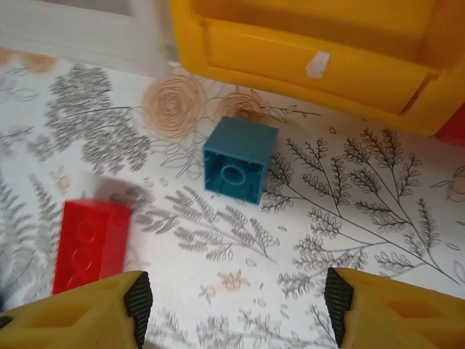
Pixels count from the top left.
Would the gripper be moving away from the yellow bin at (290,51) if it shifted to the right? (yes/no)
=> no
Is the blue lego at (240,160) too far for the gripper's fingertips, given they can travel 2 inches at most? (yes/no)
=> yes
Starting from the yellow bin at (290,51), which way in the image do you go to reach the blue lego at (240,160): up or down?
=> down
